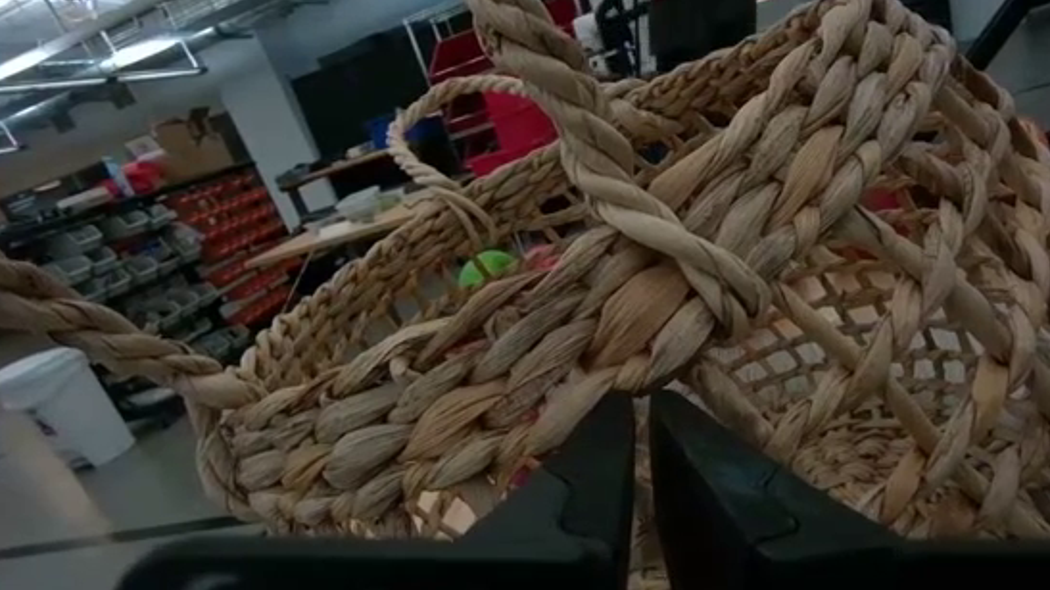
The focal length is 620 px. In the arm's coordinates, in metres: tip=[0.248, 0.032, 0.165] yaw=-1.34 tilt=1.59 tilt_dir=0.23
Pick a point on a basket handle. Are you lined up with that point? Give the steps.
Basket handle: pixel (647, 214)
Where the gripper would land if lowered vertically: (651, 422)
Gap right in the picture ≈ 0.010 m
Gap up in the picture ≈ 0.015 m
Picture right, in the arm's axes = (cos(yaw), sin(yaw)) = (cos(-1.34), sin(-1.34)) = (0.229, -0.973)
Picture up, in the arm's axes = (-sin(yaw), cos(yaw)) = (0.973, 0.229)
Move = gap right × picture right + gap up × picture up = 0.010 × (0.229, -0.973) + 0.015 × (0.973, 0.229) = (0.017, -0.006) m
New position = tip + move = (0.248, 0.032) + (0.017, -0.006) = (0.265, 0.026) m
Length of the move = √(0.017² + (-0.006)²) = 0.018 m
Lined up (within 0.02 m)? 0.018 < 0.02, so yes
